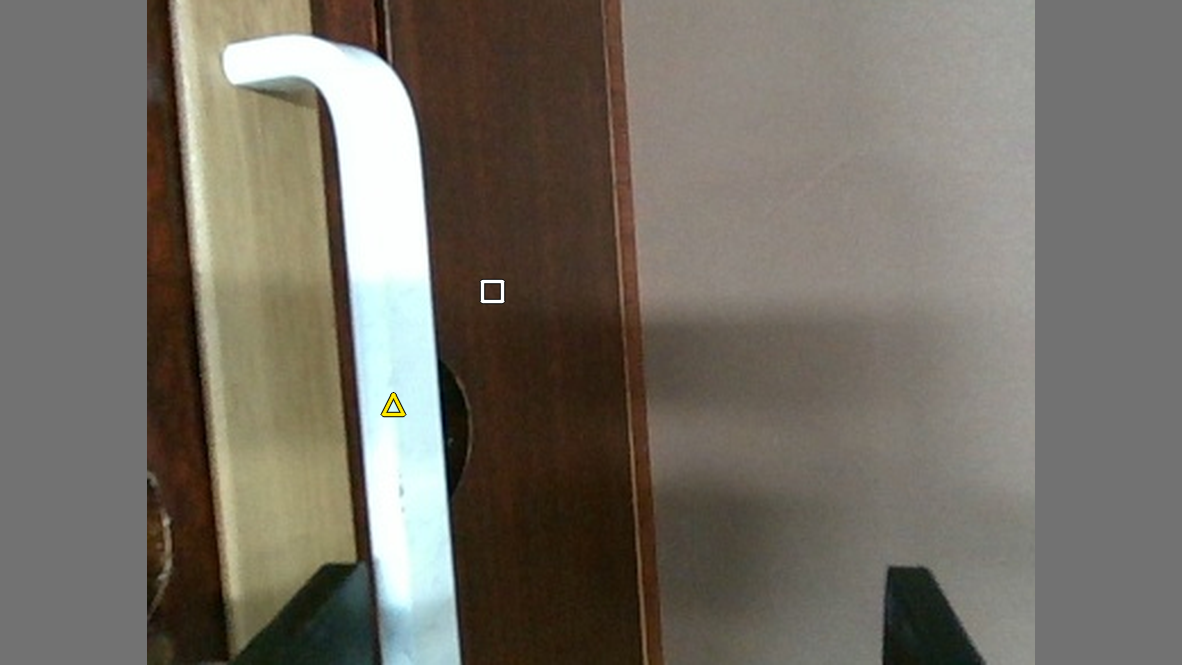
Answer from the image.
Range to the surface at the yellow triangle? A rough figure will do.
14 centimeters.

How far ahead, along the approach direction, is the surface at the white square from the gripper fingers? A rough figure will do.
7 centimeters.

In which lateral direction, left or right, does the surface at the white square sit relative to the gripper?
Left.

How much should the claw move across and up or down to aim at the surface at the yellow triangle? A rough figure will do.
3 centimeters to the left, 4 centimeters up.

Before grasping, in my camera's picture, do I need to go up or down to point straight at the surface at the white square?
Up.

